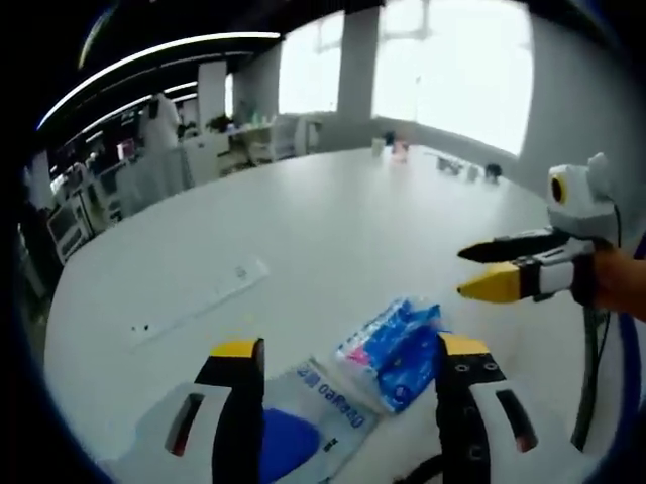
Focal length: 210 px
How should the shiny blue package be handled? Grip it gently, since its soft wrapping could crumple or tear if squeezed hard.
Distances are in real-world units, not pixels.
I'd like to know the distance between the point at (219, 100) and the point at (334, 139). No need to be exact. 3463 mm
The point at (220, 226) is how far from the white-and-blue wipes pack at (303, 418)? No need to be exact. 429 mm
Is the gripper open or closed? The gripper at the bottom of the view is open, with its two yellow-tipped fingers apart.
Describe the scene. A large white table fills most of the view, with soft packages near the front and a few small items at the far edge. A second yellow-tipped gripper reaches in from the right. Bright windows and an office-like area are in the background.
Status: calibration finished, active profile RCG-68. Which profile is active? The active profile is RCG-68.
